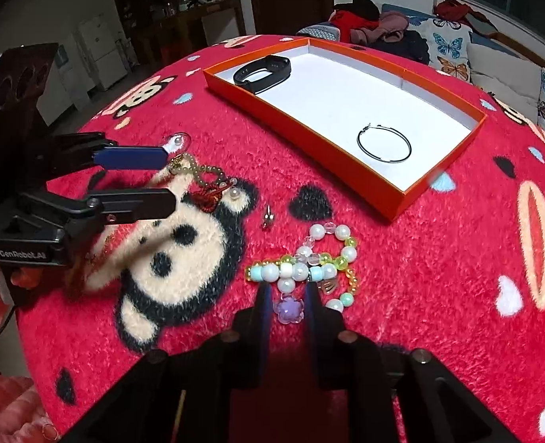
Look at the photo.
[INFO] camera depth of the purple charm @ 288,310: 12 cm
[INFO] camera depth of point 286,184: 18 cm
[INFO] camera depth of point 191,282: 14 cm
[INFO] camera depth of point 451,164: 17 cm
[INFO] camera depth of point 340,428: 9 cm
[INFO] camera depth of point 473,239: 13 cm
